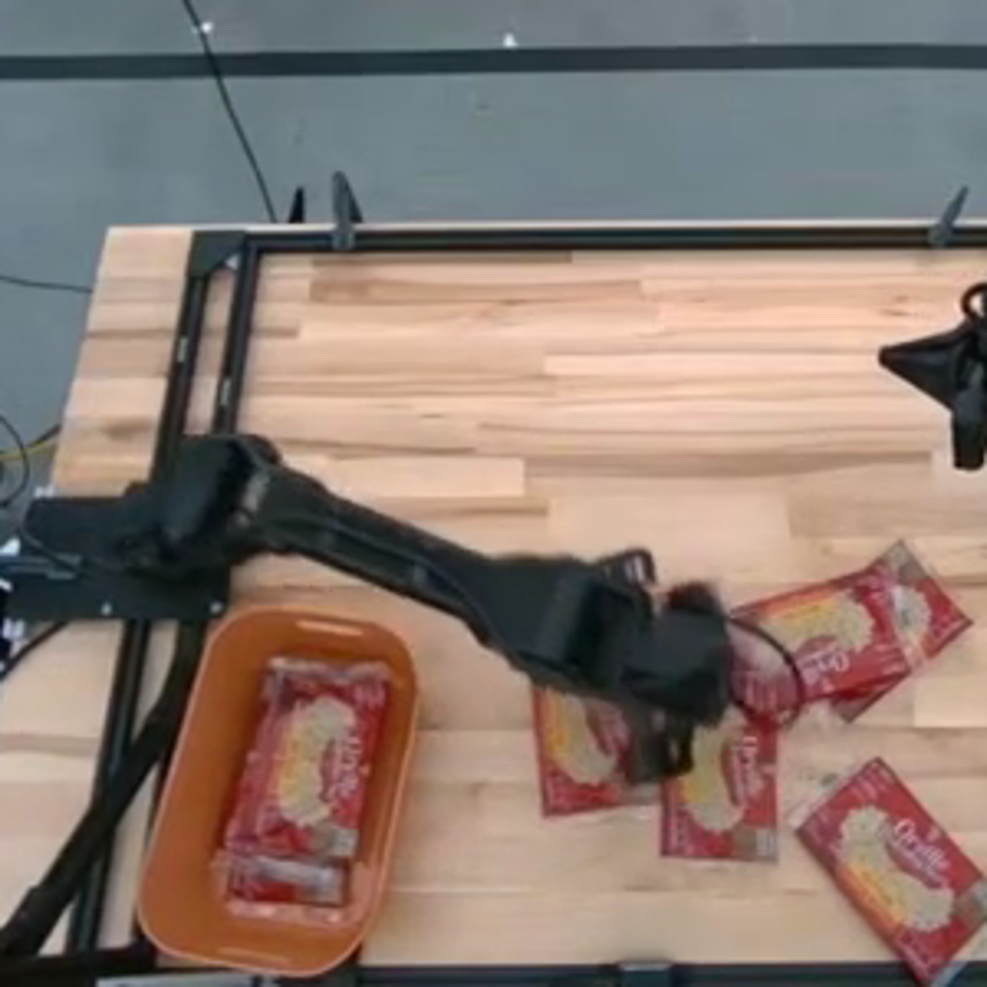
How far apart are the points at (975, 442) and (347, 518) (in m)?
0.428
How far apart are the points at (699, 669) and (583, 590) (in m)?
0.090
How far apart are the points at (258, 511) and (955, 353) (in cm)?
49.9
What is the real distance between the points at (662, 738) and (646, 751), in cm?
1.6
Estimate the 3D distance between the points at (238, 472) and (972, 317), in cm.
54.6
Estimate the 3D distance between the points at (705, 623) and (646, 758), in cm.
11.2
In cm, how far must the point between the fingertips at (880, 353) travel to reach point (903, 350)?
1.8
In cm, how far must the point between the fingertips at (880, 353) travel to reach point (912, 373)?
3.4
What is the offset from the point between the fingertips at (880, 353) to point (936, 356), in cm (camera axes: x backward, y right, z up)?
4.0, 3.3, -0.4
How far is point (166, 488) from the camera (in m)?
0.688
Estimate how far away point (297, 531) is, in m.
0.652
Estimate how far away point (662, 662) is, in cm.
69.0
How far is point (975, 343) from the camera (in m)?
0.810
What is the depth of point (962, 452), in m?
0.743
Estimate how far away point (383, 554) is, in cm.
66.3
